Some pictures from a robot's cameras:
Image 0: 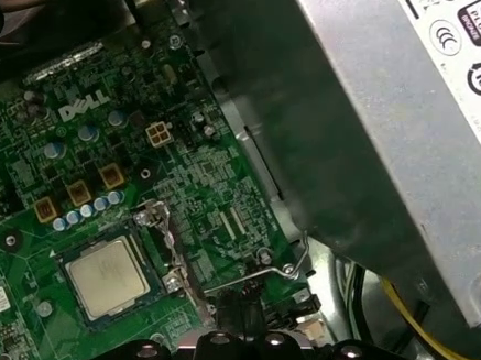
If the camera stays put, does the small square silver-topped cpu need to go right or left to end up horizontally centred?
right
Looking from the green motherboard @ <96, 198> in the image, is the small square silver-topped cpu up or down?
down
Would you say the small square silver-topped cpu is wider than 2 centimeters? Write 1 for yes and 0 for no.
1
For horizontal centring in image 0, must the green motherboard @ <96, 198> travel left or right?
right
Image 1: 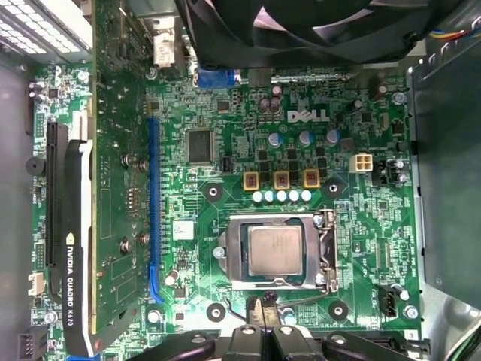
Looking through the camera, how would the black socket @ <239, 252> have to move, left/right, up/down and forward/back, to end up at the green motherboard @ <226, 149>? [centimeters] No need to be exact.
left: 1; up: 6; forward: 1
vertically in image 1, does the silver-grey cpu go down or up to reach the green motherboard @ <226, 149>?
up
